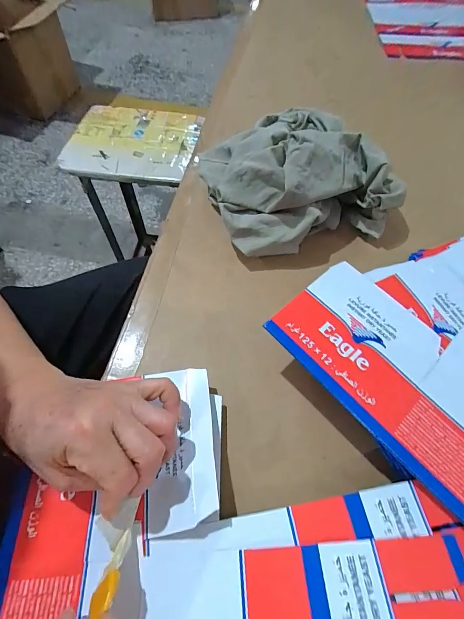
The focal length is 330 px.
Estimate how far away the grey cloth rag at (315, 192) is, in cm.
36.8
